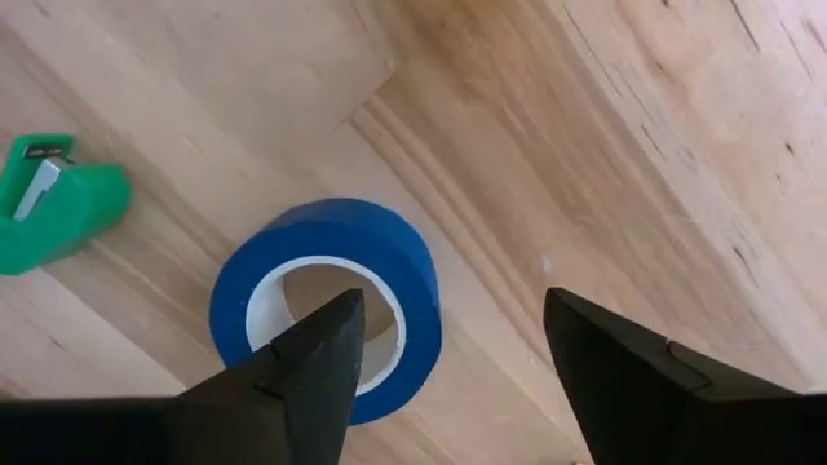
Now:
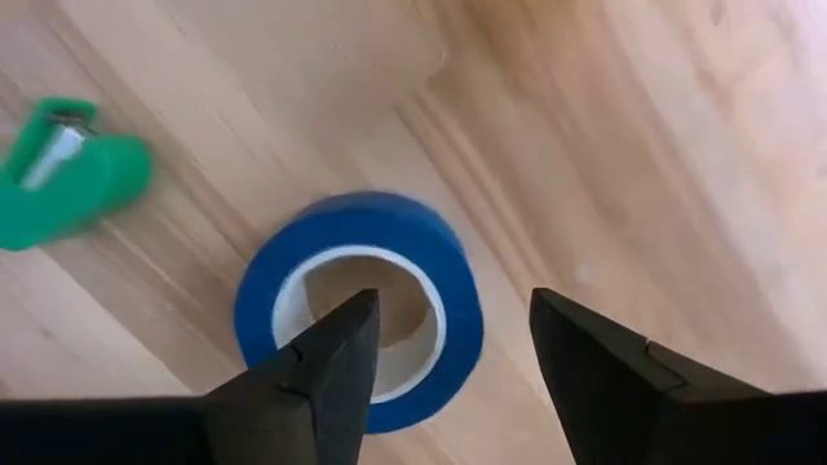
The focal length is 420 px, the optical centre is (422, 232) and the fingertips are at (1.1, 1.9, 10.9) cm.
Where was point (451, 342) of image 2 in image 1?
[412, 341]
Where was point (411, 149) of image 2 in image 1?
[368, 155]
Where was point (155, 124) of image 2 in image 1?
[131, 150]
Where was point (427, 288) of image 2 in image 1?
[385, 293]
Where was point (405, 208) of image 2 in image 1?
[363, 216]
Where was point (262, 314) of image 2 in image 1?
[237, 319]
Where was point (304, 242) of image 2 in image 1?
[272, 251]
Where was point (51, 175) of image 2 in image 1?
[36, 205]
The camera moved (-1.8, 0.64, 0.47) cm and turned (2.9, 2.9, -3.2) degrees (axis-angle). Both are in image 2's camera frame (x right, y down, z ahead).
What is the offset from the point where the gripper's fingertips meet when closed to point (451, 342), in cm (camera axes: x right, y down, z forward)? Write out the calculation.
Match in image 1: (412, 341)
Lens distortion: small
Without the rotation = (412, 341) rotated by (-2.9, -2.9, 3.2) degrees = (384, 363)
Shift in x = 384 − 451 = -67 px
Pixels from centre = 384 − 422 = -38 px
Depth = (focal length × move right − pixels from centre × move ahead) ÷ shift = (420 × (-1.8) − (-38) × 0.47) ÷ (-67) = (-756 − (-17.86)) ÷ (-67) = -738.14 ÷ (-67) = 11.0 cm
Right of the camera = (x − centre x) × depth ÷ focal length = (451 − 422) × 11.0 ÷ 420 = 0.8 cm
Down from the camera = (y − centre y) × depth ÷ focal length = (342 − 232) × 11.0 ÷ 420 = 2.9 cm
Offset = (right, down, depth) − fingertips = (0.8, 2.9, 11.0) − (1.1, 1.9, 10.9) = (-0.3, 1.0, 0.1) cm
Would closing now pinch that exact spot? yes
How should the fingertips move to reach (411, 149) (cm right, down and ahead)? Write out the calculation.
Match in image 1: (368, 155)
Lens distortion: small
Without the rotation = (368, 155) rotated by (-2.9, -2.9, 3.2) degrees = (351, 173)
Shift in x = 351 − 411 = -60 px
Pixels from centre = 351 − 422 = -71 px
Depth = (focal length × move right − pixels from centre × move ahead) ÷ shift = (420 × (-1.8) − (-71) × 0.47) ÷ (-60) = (-756 − (-33.37)) ÷ (-60) = -722.63 ÷ (-60) = 12.0 cm
Right of the camera = (x − centre x) × depth ÷ focal length = (411 − 422) × 12.0 ÷ 420 = -0.3 cm
Down from the camera = (y − centre y) × depth ÷ focal length = (149 − 232) × 12.0 ÷ 420 = -2.4 cm
Offset = (right, down, depth) − fingertips = (-0.3, -2.4, 12.0) − (1.1, 1.9, 10.9) = (-1.4, -4.3, 1.1) cm
Would closing now pinch that exact spot? no
